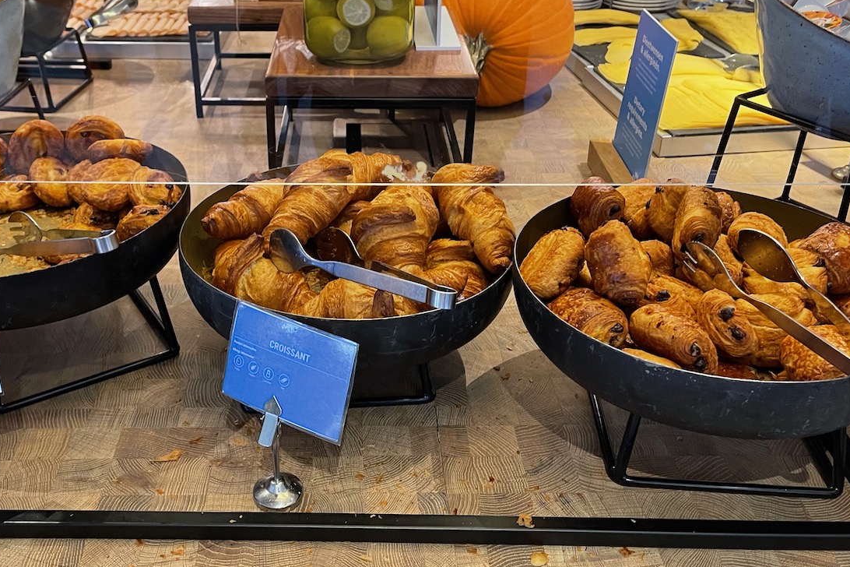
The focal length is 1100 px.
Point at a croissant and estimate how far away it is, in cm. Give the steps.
Location: (476, 211)
Edge pixels: (451, 163), (504, 269)
Span in pixels = √((504 - 451)² + (269 - 163)²) = 119 px
True span ≈ 12.1 cm
Depth = focal length × true span / span in pixels = 1100 × 12.1 / 119 = 111.8 cm
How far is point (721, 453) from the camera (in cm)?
116.2
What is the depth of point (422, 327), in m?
1.046
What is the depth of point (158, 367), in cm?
128.6
